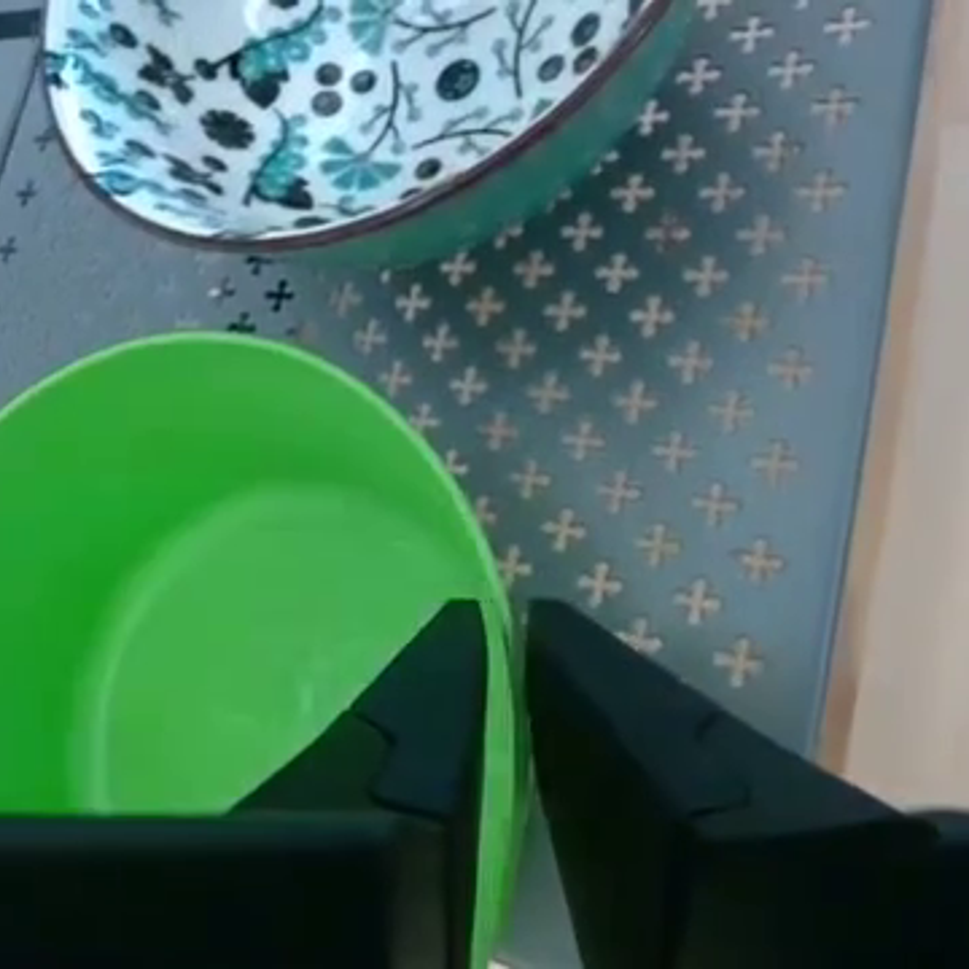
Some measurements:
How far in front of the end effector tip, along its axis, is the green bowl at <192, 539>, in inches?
1.7 in.
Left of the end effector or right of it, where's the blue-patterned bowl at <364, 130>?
Left.
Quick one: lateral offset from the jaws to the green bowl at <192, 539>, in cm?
Left by 5.1 cm.
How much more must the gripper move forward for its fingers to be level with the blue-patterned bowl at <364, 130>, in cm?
10.4 cm.
